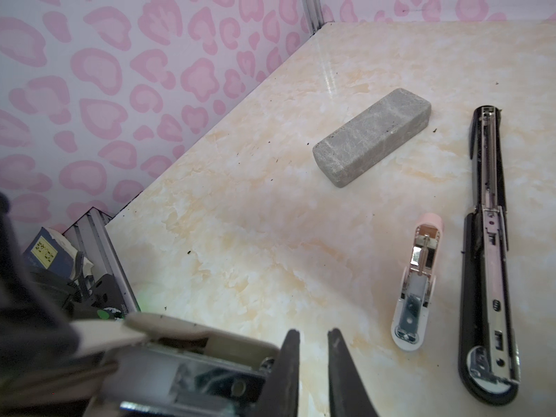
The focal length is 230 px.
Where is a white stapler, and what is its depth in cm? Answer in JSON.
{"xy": [196, 360], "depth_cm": 7.7}
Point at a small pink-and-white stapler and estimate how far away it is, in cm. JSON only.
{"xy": [418, 281], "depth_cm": 21.3}
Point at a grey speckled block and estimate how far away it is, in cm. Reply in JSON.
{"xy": [371, 142], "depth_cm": 30.2}
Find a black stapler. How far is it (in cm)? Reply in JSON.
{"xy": [487, 253], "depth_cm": 20.3}
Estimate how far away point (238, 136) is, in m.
0.475
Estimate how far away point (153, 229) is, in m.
0.402
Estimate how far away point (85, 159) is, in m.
0.464
